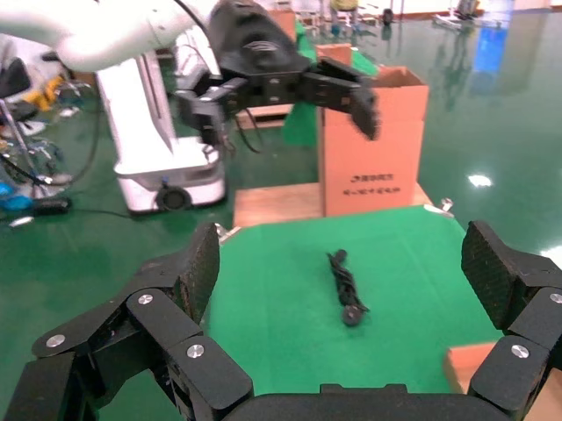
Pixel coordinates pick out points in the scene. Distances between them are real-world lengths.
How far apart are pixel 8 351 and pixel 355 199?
2.470 ft

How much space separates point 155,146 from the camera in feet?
3.403

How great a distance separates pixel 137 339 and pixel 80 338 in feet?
0.042

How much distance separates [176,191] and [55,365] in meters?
1.012

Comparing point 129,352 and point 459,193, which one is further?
point 459,193

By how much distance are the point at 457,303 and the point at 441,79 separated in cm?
146.6

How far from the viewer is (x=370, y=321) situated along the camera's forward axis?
2.127 ft

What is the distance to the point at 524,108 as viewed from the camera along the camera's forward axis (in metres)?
1.449

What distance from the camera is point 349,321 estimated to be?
64.2 centimetres

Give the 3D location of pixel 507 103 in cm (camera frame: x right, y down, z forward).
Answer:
(94.6, -45.0, 150.7)

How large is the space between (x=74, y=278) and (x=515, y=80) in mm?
1953

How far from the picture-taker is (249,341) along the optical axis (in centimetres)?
63.9

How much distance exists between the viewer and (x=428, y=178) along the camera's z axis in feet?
3.507

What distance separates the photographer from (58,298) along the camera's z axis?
2.752 feet

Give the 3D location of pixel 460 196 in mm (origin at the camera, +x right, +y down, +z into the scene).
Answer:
(482, -39, 984)

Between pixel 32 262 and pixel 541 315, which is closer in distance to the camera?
pixel 541 315

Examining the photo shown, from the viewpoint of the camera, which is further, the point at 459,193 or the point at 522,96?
the point at 522,96

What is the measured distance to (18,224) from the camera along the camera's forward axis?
109.5 cm

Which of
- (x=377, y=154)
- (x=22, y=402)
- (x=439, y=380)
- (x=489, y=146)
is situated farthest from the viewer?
(x=489, y=146)

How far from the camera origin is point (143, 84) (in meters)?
0.960

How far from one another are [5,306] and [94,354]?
0.915 meters

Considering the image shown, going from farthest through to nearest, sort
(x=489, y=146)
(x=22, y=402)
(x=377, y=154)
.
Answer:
1. (x=489, y=146)
2. (x=377, y=154)
3. (x=22, y=402)

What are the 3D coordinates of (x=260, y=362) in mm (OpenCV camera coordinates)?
(-31, 240, 605)
